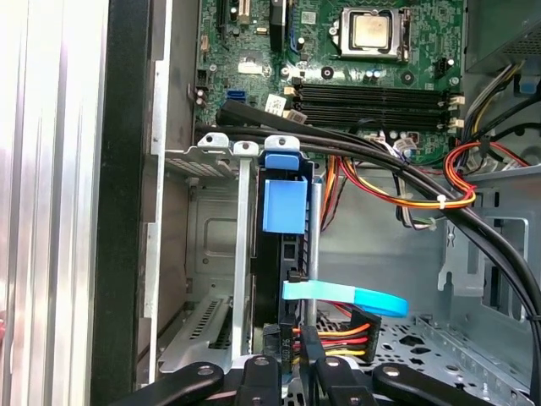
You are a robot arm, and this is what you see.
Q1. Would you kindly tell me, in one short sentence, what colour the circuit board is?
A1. The circuit board is green.

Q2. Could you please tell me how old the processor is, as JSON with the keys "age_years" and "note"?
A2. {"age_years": null, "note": "The processor's age can't be told from the photo."}

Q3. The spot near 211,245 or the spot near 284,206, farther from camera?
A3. spot near 211,245

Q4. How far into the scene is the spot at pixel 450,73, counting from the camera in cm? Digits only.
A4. 30.9

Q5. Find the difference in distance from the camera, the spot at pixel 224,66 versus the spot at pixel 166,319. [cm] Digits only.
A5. 7.1

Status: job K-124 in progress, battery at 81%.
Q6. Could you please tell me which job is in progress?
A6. Job K-124.

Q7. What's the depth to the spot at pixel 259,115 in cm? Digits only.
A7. 23.8

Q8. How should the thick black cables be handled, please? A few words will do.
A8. Gently, without pulling or sharply bending them.

